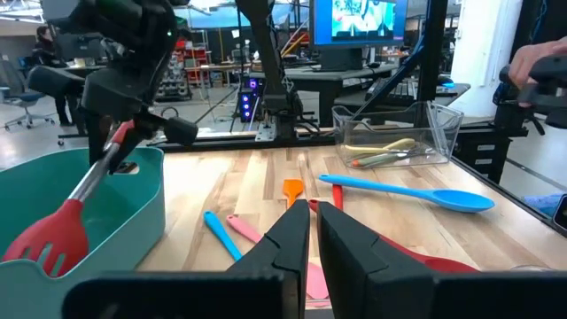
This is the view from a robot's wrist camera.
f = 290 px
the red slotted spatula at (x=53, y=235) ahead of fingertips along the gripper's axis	0.13m
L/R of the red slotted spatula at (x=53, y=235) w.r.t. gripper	left
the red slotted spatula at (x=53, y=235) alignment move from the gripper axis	left by 0.23m / down by 0.10m
